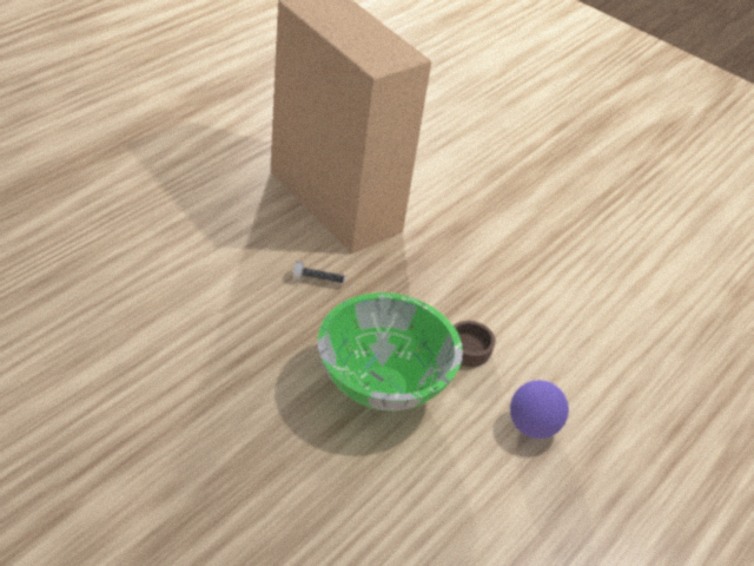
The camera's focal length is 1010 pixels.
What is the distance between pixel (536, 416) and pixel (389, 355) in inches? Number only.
4.6
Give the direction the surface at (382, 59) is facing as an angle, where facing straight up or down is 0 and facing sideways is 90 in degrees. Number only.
0
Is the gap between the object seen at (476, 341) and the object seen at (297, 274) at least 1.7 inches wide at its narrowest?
Yep
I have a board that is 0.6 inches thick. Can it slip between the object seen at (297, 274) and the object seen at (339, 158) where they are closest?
Yep
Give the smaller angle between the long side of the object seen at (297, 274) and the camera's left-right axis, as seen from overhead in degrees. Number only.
9
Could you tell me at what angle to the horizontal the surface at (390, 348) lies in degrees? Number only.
47
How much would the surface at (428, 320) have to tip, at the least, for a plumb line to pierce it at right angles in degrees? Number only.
72
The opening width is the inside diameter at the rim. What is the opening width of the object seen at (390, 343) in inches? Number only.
3.5
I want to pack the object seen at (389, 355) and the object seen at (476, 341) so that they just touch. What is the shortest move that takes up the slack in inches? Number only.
0.8
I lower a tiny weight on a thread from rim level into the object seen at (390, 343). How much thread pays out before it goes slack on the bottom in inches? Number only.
1.7
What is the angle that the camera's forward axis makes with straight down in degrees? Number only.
47
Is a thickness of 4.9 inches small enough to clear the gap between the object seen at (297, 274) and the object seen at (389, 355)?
Nope
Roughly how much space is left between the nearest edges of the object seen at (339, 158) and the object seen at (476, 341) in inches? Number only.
4.4
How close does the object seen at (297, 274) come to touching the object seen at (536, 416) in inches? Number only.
6.4
